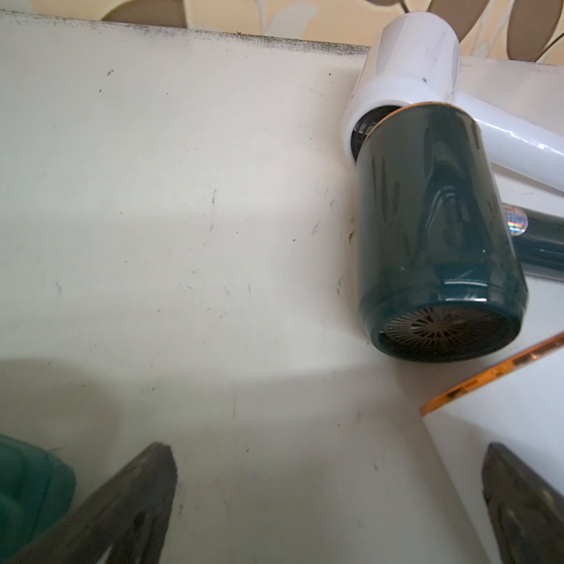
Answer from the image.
If the wrist camera were remounted upside down, on which side of the dark green blow dryer seen at x=446, y=245 would the gripper show up in its photos, right or left?
Right
Should someone behind the camera, looking the same way, grab the dark green blow dryer seen at x=446, y=245 with their left or right hand if they want to reach across their body?
Left
Cutting away the image from the top down, is the dark green blow dryer seen at x=446, y=245 gone before the white T-shaped plastic blow dryer seen at x=411, y=67?
No
Suppose the picture is drawn on a screen starting at its bottom row. Which shows up first, the dark green blow dryer seen at x=446, y=245 or the white T-shaped plastic blow dryer seen at x=411, y=67?
The dark green blow dryer
Suppose a depth sensor read the dark green blow dryer seen at x=446, y=245 as exactly as far away as the white T-shaped plastic blow dryer seen at x=411, y=67, and the reading for the white T-shaped plastic blow dryer seen at x=411, y=67 was accurate. Was the reading for the dark green blow dryer seen at x=446, y=245 too high or too low?
Too high
Dragging both straight at the camera, does the dark green blow dryer seen at x=446, y=245 reach it after the white T-shaped plastic blow dryer seen at x=411, y=67?
No
